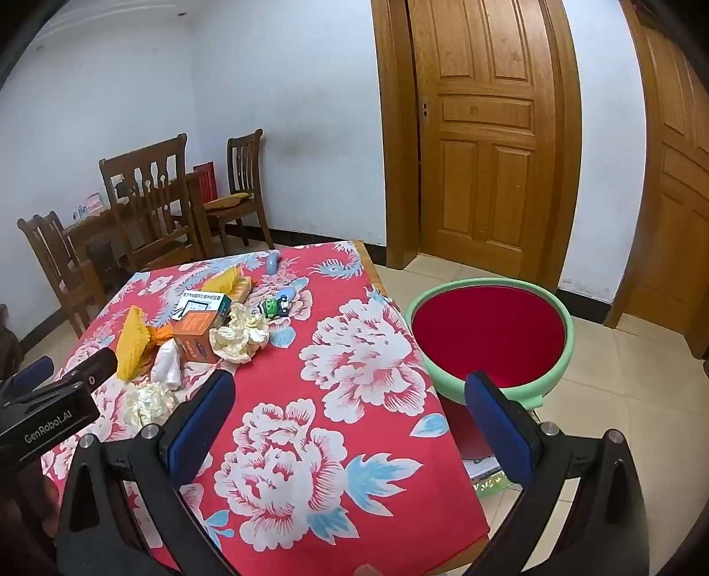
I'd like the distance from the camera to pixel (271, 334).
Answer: 31.7 cm from the camera.
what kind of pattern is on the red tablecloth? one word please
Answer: floral
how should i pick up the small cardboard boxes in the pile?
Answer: grip them gently by opposite sides so they don't get crushed.
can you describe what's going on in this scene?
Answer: it's a room with white walls, wooden doors and a tiled floor, seen from between a pair of black gripper jaws. a cloth-covered table in front has a pile of small boxes, crumpled paper and other odds and ends on it, with a big round tub beside it. there are wooden chairs around another table at the back.
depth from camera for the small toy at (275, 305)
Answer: Around 34.5 cm.
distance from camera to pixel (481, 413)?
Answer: Looks like 8.9 cm.
